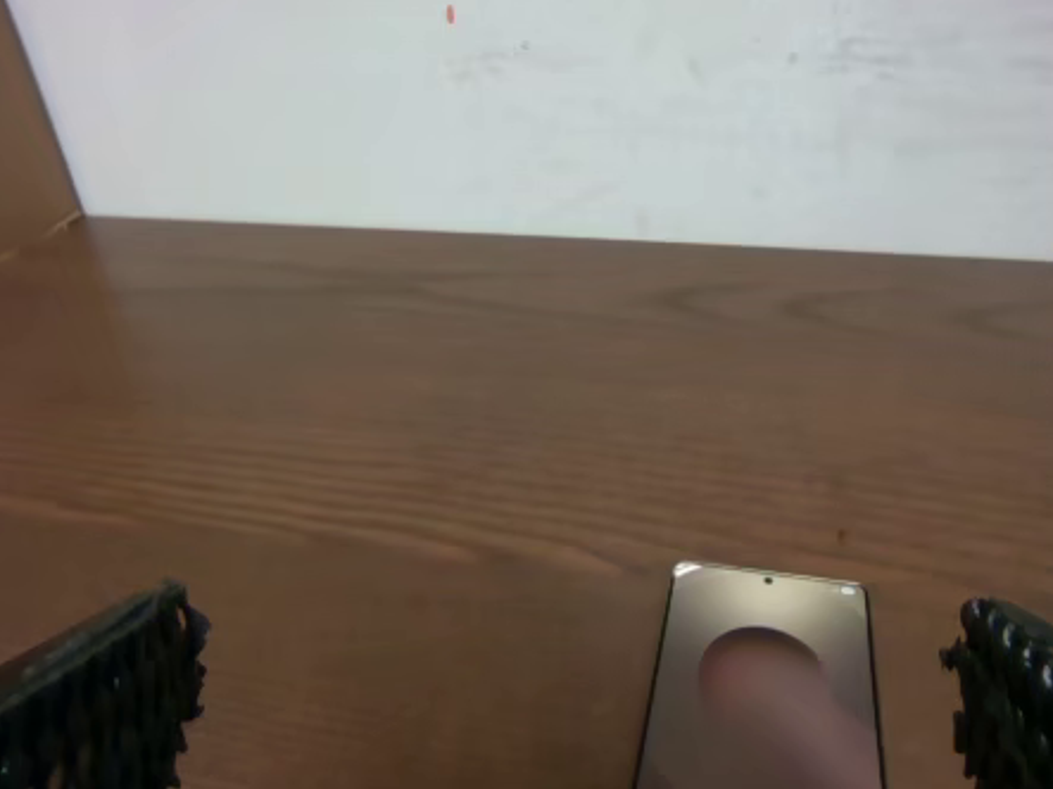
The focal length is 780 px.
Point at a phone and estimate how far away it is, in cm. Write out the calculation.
Location: (761, 726)
Opposite edges: (654, 677), (873, 677)
Apparent size = 873 - 654 = 219 px
Real size ≈ 7.6 cm
Distance = focal length × real size / apparent size = 780 × 7.6 / 219 = 27.1 cm
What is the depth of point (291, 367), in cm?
46.3
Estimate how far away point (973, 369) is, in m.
0.457
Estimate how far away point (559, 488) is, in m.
0.368
